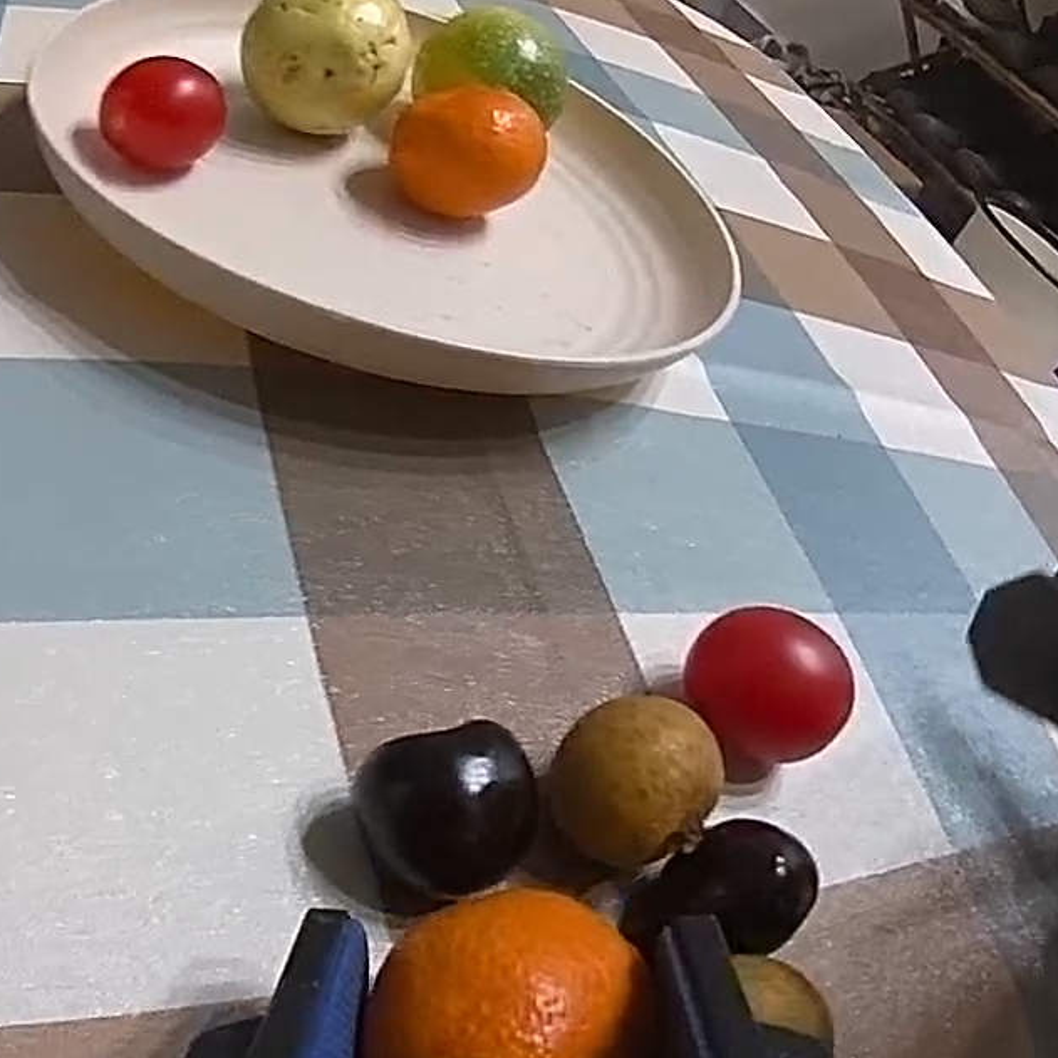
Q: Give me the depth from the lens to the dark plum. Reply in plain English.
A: Maybe 16.2 cm.
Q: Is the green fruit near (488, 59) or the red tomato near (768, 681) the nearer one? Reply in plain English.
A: It looks like the red tomato is nearer.
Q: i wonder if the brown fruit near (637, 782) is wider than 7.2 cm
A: no
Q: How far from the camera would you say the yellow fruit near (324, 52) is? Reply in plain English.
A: 26.0 cm or so.
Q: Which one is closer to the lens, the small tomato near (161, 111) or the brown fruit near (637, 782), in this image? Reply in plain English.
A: It's the brown fruit.
